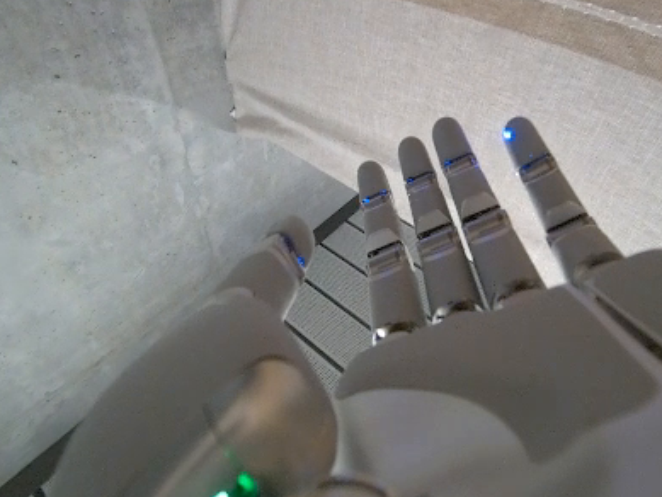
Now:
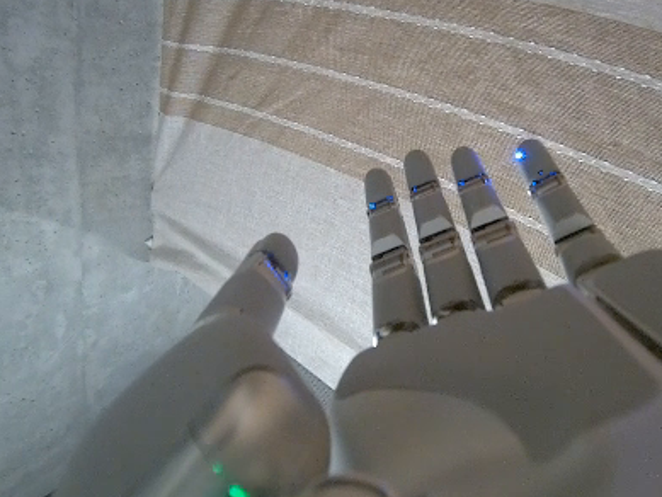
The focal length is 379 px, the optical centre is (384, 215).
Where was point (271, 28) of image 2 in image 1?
out of view
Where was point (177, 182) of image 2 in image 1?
[248, 47]
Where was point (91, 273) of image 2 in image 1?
[191, 146]
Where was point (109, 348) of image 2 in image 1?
[221, 210]
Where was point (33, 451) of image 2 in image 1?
[185, 291]
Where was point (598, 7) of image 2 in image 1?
out of view
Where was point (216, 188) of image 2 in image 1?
[288, 46]
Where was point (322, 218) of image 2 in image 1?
[402, 63]
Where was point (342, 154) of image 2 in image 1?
out of view
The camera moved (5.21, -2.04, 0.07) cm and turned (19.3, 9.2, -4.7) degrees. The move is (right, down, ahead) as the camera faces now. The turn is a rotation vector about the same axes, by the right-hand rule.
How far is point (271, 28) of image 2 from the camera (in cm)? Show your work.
Same point in image 1: out of view, so can't triangulate
Depth ~ 75.8 cm
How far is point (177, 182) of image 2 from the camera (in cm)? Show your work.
Same point in image 1: (248, 47)
Lens distortion: small, but non-square pixels can throw off triangulation
Depth ~ 100.3 cm
